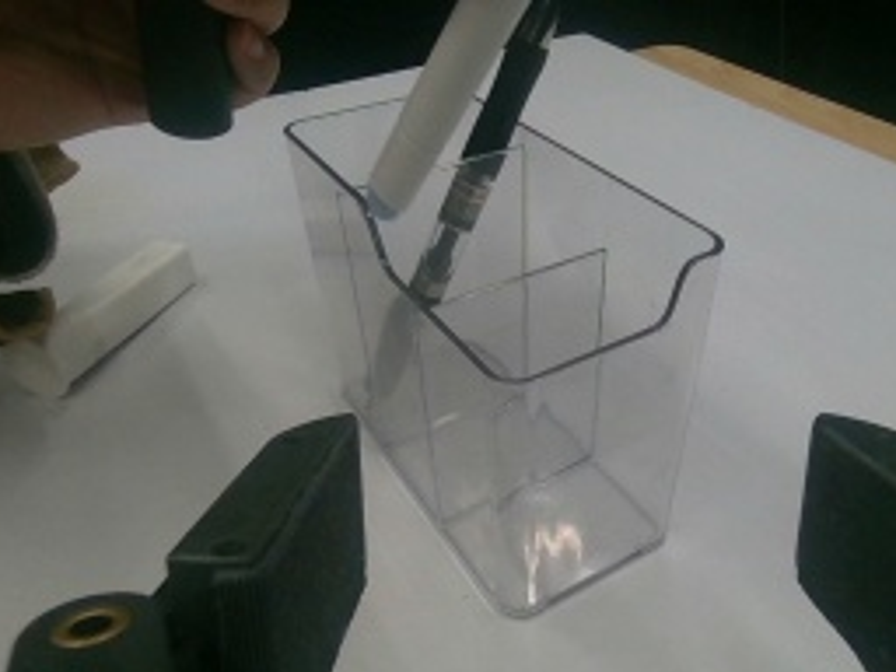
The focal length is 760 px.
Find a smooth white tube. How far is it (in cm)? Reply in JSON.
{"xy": [152, 278], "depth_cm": 32.4}
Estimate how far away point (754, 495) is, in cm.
25.0
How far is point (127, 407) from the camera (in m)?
0.288
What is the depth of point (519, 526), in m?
0.187
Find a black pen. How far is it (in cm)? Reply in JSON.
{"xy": [516, 75], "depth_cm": 21.4}
